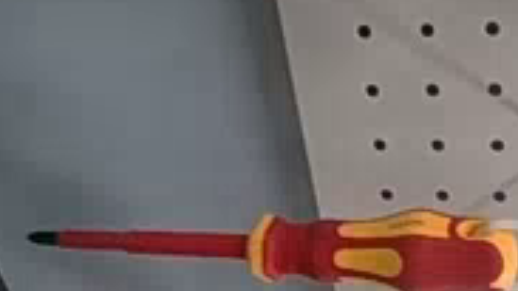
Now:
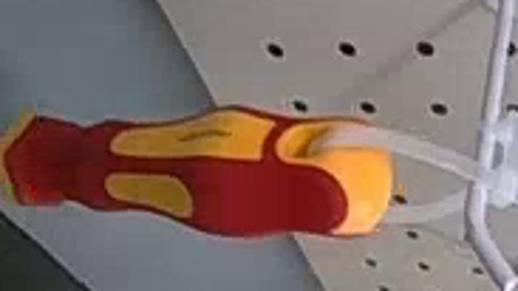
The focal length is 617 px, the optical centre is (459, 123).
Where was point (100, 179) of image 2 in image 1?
[329, 255]
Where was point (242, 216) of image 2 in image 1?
[434, 274]
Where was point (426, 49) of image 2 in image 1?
[499, 196]
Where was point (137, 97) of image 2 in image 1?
hidden
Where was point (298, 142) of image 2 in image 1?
[468, 229]
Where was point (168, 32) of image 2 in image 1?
[285, 183]
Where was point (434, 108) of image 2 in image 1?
hidden
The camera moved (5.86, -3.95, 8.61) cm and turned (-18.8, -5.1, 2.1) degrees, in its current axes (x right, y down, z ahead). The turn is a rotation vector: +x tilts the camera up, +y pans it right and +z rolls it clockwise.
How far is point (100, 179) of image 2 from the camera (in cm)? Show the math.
In image 1: (329, 255)
Lens distortion: small
Corrected for the turn = (329, 255) rotated by (18.8, 5.1, -2.1) degrees = (389, 53)
Shift in x = 389 - 100 = 289 px
Pixels from centre = 389 - 459 = -70 px
Depth = (focal length · move right - pixels from centre · move ahead) / shift = (617 · 5.86 - (-70) · 8.61) / 289 = (3615.62 - (-602.7)) / 289 = 4218.32 / 289 = 14.6 cm
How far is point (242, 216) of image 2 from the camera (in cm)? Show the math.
In image 1: (434, 274)
Lens distortion: small
Corrected for the turn = (434, 274) rotated by (18.8, 5.1, -2.1) degrees = (491, 68)
Shift in x = 491 - 242 = 249 px
Pixels from centre = 491 - 459 = 32 px
Depth = (focal length · move right - pixels from centre · move ahead) / shift = (617 · 5.86 - 32 · 8.61) / 249 = (3615.62 - 275.52) / 249 = 3340.1 / 249 = 13.4 cm
